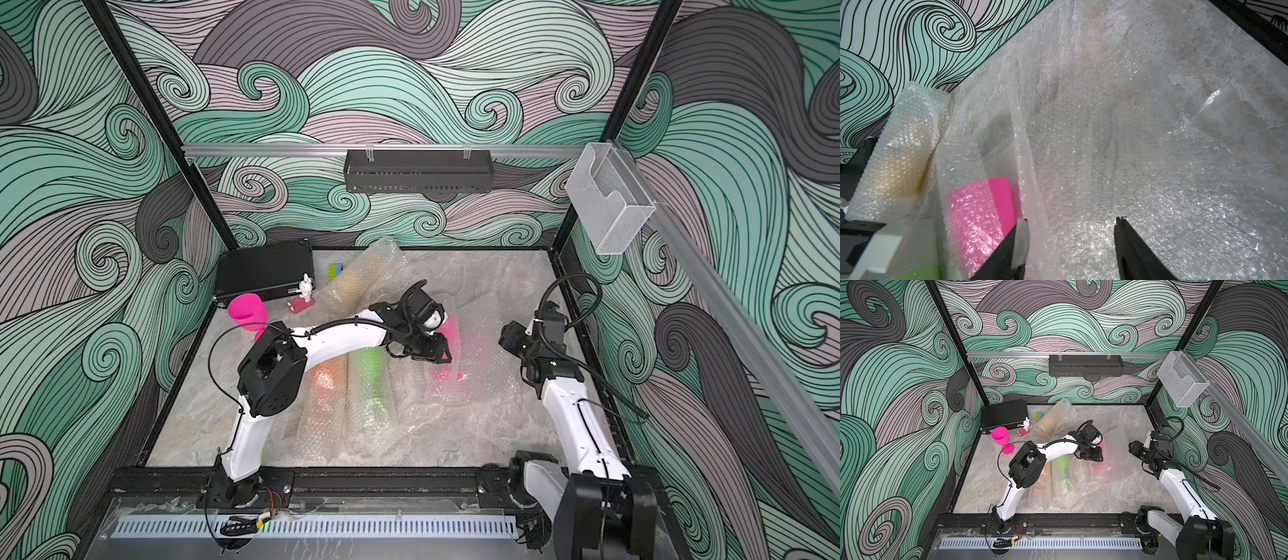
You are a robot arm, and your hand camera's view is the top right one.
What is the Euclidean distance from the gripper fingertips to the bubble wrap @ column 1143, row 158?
About 151 millimetres.
